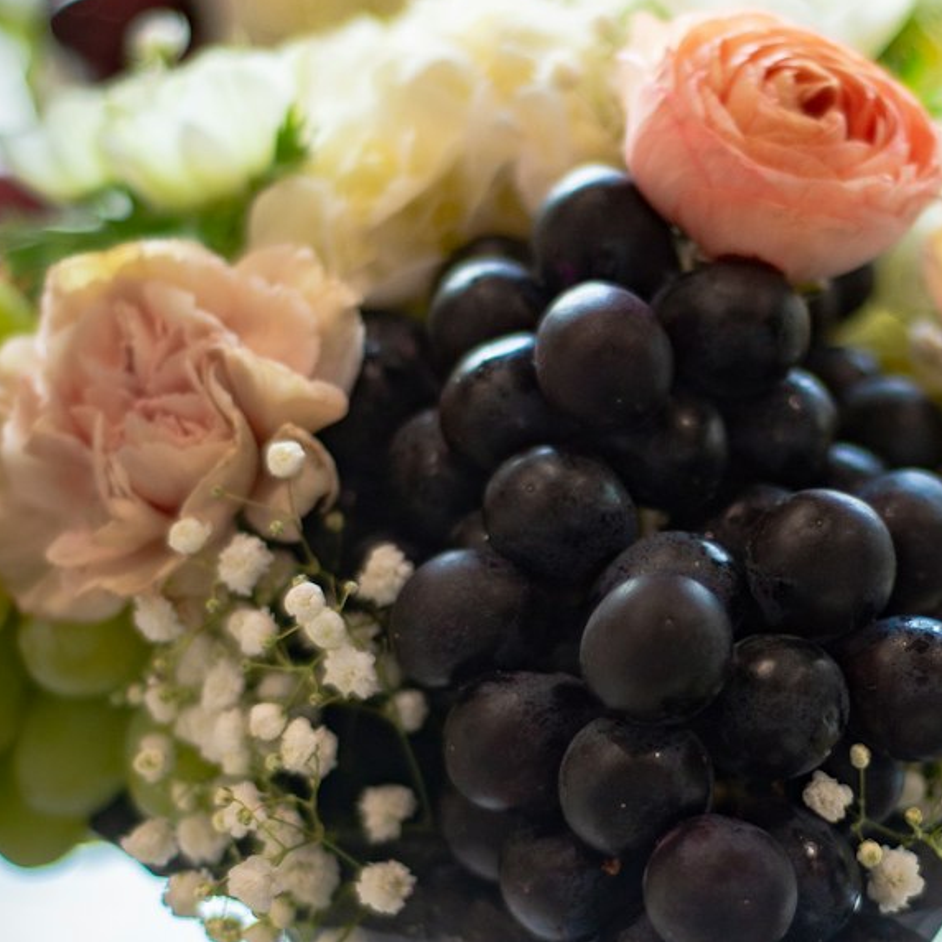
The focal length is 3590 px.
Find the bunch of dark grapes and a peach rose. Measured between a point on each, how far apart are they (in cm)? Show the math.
Bunch of dark grapes: at (682, 710), depth ≈ 48.3 cm
Peach rose: at (779, 144), depth ≈ 50.8 cm
Difference across the image ≈ 8.1 cm
Depth difference = 50.8 - 48.3 = 2.5 cm
Straight-line distance = sqrt(difference across the image^2 + depth difference^2) = sqrt(8.1^2 + 2.5^2) = 8.5 cm
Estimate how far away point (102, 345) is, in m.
0.521
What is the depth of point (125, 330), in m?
0.520
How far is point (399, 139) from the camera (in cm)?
53.7
